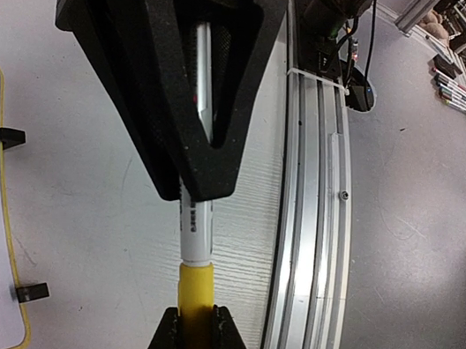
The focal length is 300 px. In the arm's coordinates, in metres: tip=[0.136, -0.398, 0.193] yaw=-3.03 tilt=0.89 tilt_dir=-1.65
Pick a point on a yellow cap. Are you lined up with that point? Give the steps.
Yellow cap: pixel (196, 297)
Going straight down, the gripper lands at: (200, 316)
Gap right in the image ≈ -0.004 m
Gap up in the image ≈ 0.008 m
Image right, in the arm's axes = (cos(yaw), sin(yaw)) = (cos(-3.03), sin(-3.03)) = (-0.994, -0.111)
Image up, in the arm's axes = (-sin(yaw), cos(yaw)) = (0.111, -0.994)
Move = gap right · image right + gap up · image up = -0.004 · (-0.994, -0.111) + 0.008 · (0.111, -0.994) = (0.005, -0.008) m
Target = tip + move = (0.136, -0.398) + (0.005, -0.008) = (0.141, -0.406) m
Distance to move = √(0.005² + (-0.008)²) = 0.009 m
Lined up (within 0.02 m)? 0.009 < 0.02, so yes
